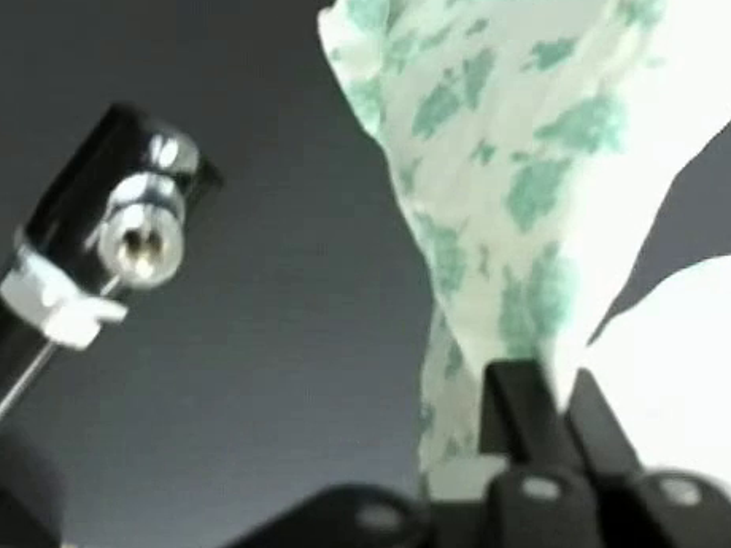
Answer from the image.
distance from camera to the surface at (480, 380) - 16.7 cm
distance from camera to the surface at (247, 294) - 46.9 cm
distance from camera to the surface at (78, 413) - 50.4 cm
distance from camera to the surface at (386, 364) - 48.7 cm
distance from camera to the surface at (342, 405) - 49.9 cm
